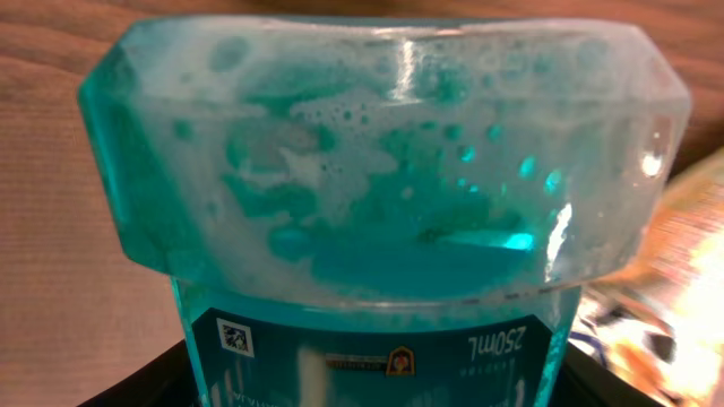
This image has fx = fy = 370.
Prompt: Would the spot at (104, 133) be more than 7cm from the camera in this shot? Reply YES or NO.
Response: YES

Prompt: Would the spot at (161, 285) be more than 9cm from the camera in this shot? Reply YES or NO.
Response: YES

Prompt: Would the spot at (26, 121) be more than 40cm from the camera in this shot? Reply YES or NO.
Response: NO

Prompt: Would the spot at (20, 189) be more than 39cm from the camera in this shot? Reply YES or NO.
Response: NO

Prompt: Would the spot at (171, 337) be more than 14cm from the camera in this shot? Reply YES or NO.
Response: YES

